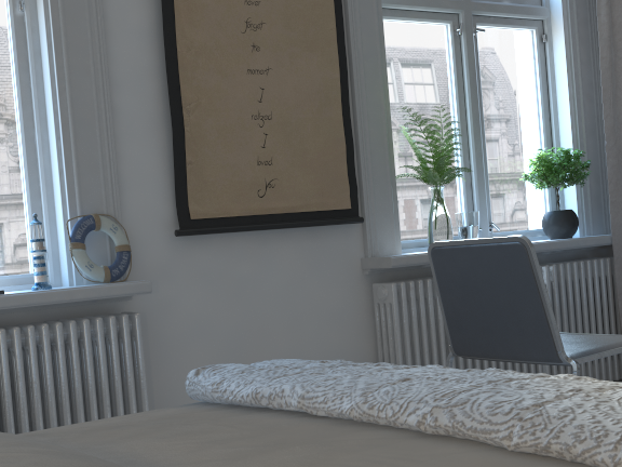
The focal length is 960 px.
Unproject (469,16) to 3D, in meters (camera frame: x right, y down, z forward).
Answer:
(0.68, -0.93, 4.18)

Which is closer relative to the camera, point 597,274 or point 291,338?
point 291,338

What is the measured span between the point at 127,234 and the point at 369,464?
2.19 meters

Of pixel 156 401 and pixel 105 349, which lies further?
pixel 156 401

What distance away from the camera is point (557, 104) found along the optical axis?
445cm

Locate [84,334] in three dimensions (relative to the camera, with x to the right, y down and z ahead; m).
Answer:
(-0.69, 0.31, 2.90)

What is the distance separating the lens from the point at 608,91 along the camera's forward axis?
4209 mm

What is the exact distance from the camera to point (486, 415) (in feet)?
3.75

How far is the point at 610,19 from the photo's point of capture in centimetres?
421

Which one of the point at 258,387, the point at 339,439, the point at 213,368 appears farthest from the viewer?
the point at 213,368

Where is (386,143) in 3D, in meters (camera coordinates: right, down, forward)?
(0.29, -0.35, 3.76)

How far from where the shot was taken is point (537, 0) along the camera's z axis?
4.46 metres

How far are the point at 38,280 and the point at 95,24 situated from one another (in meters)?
0.86

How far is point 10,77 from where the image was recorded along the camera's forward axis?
10.2 feet

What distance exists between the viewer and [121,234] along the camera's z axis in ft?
10.1

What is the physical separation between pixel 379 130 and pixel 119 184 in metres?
1.11

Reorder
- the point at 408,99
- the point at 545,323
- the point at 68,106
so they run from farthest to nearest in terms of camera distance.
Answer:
1. the point at 408,99
2. the point at 68,106
3. the point at 545,323

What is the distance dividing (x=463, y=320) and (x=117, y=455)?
1.77 m

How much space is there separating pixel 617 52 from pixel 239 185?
1916 millimetres

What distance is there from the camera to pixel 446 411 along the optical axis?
1.19 metres

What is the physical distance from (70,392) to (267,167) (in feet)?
3.51

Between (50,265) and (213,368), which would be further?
(50,265)

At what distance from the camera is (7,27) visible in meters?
3.10
